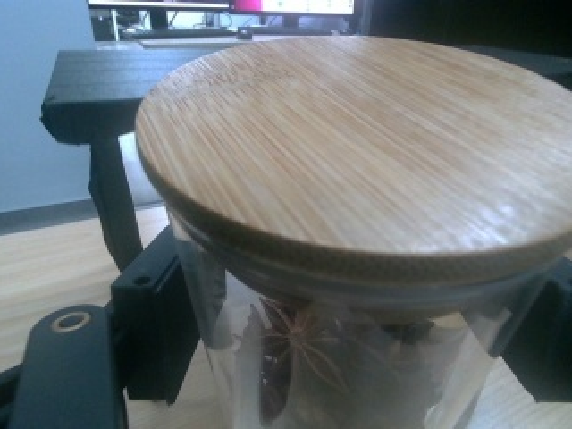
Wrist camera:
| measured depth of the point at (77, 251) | 38.9 cm |
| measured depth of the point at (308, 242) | 4.2 cm |
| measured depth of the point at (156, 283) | 7.2 cm |
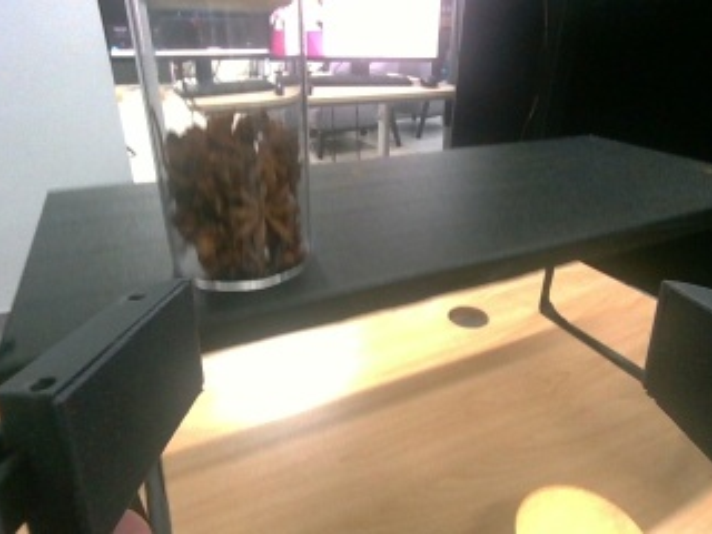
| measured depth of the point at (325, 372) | 41.3 cm |
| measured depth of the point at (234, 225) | 15.5 cm |
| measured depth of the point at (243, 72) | 14.3 cm |
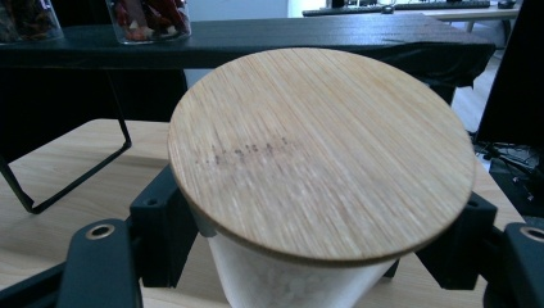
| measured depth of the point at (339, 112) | 7.2 cm |
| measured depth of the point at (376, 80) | 8.3 cm |
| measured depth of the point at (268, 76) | 8.3 cm |
